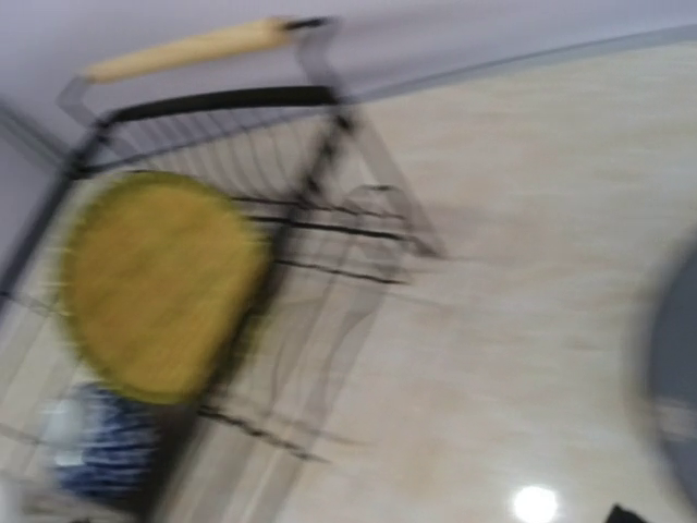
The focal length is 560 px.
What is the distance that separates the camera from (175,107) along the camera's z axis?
0.42m

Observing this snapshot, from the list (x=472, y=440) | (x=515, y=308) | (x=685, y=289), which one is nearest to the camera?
(x=685, y=289)

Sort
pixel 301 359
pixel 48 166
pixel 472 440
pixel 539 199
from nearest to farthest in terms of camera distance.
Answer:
1. pixel 472 440
2. pixel 539 199
3. pixel 301 359
4. pixel 48 166

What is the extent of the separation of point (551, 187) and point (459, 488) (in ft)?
0.71

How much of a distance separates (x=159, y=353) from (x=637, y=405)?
0.33 meters

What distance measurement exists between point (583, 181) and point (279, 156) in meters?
0.33

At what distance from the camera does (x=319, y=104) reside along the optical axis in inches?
12.26

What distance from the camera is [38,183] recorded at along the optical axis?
86.0 cm

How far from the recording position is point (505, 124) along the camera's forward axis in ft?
1.44

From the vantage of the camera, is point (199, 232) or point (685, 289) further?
point (199, 232)

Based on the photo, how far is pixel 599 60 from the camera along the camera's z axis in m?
0.42

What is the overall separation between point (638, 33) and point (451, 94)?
0.576 ft

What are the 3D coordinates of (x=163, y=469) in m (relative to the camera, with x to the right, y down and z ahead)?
(-0.078, 0.090, 0.228)

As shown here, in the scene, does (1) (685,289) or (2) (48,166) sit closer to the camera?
(1) (685,289)

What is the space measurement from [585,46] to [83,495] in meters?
0.57

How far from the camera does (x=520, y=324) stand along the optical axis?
34.4 cm

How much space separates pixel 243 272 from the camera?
0.45m

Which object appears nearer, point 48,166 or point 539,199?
point 539,199

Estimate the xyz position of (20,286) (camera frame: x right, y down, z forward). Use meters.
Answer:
(-0.505, 0.037, 0.796)

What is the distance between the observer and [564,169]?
1.270 feet

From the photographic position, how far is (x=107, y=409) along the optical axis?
1.372 ft

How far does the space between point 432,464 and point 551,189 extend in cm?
20.9

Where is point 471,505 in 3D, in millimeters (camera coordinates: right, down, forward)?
(74, 140, 300)
